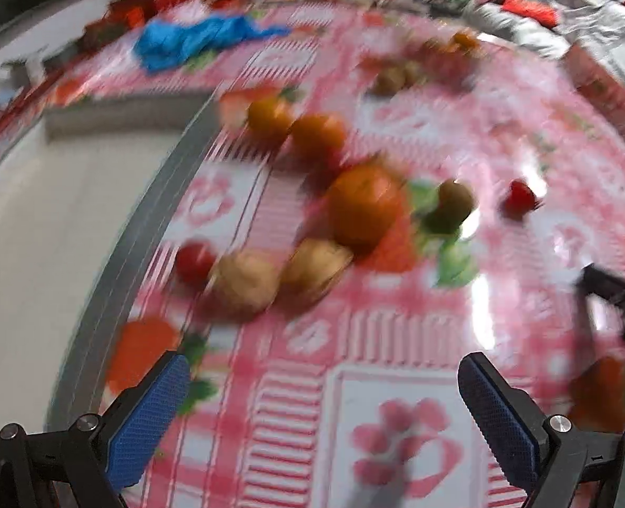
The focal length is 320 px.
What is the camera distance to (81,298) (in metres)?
0.15

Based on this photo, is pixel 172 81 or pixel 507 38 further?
pixel 507 38

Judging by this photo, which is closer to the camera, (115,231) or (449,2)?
(115,231)

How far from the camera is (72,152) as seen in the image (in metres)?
0.22

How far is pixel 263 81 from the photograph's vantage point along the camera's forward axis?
0.952ft

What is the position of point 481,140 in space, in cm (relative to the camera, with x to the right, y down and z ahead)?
(14.4, -9.9, 24.1)

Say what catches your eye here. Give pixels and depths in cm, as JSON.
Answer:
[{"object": "brown round fruit", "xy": [453, 198], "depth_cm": 17.0}, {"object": "small red tomato", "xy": [193, 259], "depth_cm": 14.8}]

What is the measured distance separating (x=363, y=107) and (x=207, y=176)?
5.82 inches

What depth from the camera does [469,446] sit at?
110 mm

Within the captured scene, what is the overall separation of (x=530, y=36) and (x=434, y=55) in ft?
5.35

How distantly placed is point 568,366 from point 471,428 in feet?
0.23

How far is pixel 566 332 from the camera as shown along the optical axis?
0.456ft

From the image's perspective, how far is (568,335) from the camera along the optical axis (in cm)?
13.8

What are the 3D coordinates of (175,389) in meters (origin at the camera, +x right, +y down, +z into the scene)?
(-0.047, 0.046, 0.097)

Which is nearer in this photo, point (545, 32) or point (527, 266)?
point (527, 266)

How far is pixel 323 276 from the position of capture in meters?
0.14

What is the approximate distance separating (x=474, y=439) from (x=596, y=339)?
107 millimetres

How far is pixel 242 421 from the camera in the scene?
11.9cm
